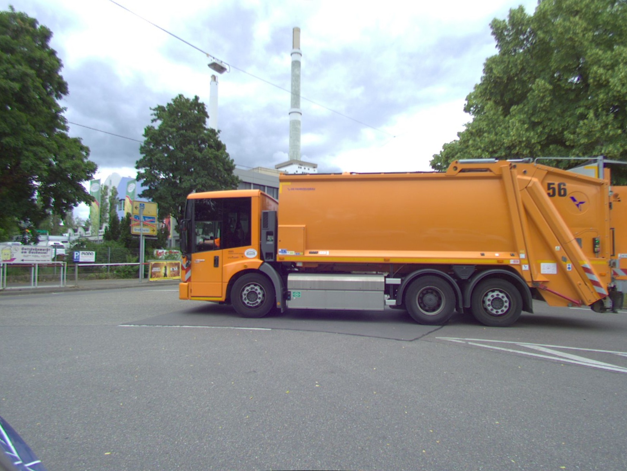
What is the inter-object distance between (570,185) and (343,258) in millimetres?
4796

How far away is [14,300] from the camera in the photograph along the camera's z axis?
11.4 m

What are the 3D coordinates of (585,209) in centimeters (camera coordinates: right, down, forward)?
(544, -52, 785)

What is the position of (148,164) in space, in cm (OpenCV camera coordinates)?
(-1024, -429, 2416)

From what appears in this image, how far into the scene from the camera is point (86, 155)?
20917 millimetres

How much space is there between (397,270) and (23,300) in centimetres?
1082

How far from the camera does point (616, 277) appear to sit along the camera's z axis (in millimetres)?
7584

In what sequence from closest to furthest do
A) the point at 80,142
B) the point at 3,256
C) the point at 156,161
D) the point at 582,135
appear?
the point at 582,135 < the point at 3,256 < the point at 80,142 < the point at 156,161

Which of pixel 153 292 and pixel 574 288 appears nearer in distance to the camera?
pixel 574 288

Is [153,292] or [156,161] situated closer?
[153,292]

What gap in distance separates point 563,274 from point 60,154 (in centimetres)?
2030

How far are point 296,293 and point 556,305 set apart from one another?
17.1ft

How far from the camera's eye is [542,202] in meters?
7.82

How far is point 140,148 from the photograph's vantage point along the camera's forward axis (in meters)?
24.3

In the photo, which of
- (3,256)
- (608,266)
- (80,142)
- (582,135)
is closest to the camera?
(608,266)

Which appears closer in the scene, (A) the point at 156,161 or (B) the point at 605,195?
(B) the point at 605,195

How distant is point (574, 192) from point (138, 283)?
17137mm

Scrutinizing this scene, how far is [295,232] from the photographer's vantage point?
884 cm

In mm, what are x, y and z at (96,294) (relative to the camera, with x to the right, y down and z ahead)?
(-7551, 1987, 13584)

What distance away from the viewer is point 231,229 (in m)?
11.0

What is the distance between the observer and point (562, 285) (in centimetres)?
762

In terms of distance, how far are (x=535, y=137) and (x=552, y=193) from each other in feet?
27.0

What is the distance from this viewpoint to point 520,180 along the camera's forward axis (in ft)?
26.4
